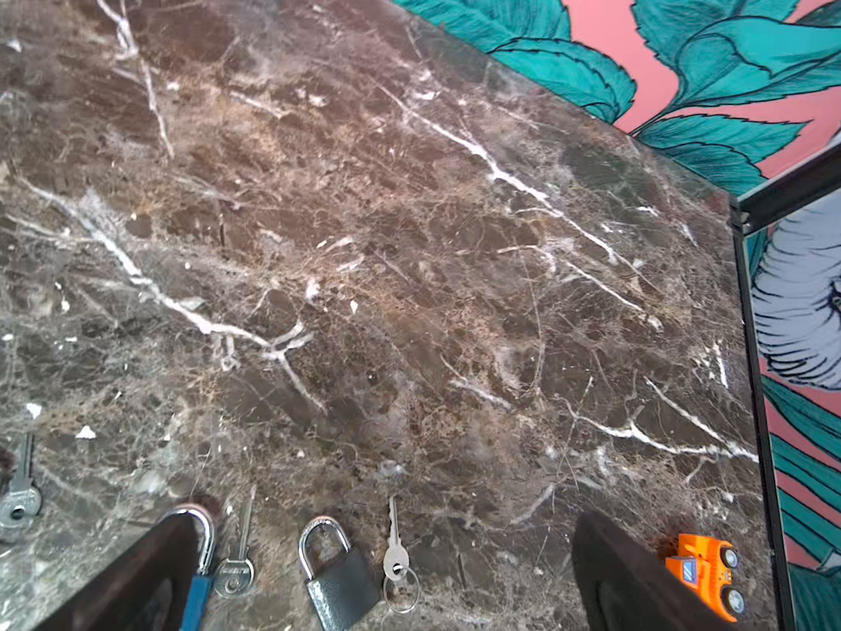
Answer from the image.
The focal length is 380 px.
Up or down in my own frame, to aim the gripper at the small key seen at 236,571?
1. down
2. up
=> 1.
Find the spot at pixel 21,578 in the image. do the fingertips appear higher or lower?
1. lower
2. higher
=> 2.
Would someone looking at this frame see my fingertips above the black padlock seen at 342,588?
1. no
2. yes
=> 2.
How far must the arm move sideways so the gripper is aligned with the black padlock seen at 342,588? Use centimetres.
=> Left: 1.8 cm
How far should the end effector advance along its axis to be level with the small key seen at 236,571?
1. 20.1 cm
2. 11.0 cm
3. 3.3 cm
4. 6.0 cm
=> 4.
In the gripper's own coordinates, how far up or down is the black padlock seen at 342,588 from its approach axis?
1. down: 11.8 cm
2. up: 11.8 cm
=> 1.
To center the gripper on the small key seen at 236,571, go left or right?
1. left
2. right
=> 1.
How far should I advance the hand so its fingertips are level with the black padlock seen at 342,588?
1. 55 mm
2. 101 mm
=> 1.
